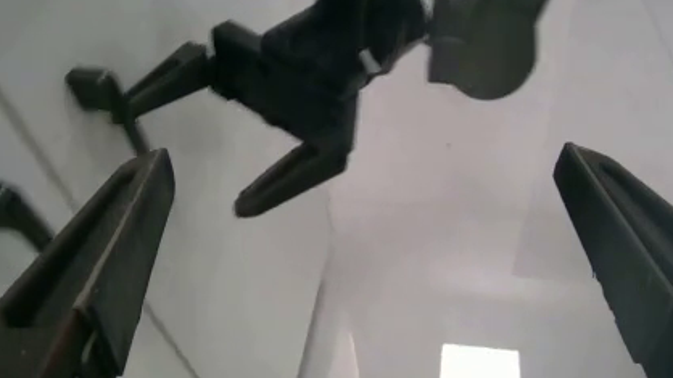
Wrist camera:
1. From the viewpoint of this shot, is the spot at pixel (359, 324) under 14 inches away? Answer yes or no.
No.
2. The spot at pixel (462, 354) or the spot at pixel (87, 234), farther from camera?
The spot at pixel (462, 354).
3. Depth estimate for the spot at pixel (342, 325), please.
~34.9 inches.
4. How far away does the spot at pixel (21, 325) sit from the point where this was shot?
~3.0 inches.
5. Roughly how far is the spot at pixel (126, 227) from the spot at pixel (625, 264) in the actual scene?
~3.6 inches.
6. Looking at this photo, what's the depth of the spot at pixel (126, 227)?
~3.8 inches.
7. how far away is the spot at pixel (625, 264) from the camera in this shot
~3.8 inches.
